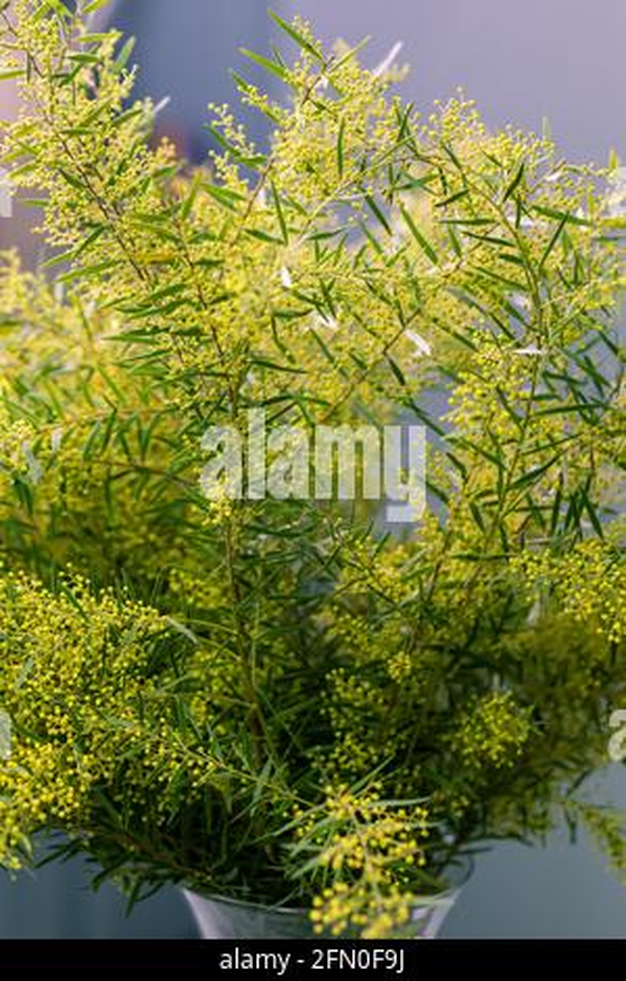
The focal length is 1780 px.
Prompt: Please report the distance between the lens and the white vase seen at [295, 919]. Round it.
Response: 0.84 m

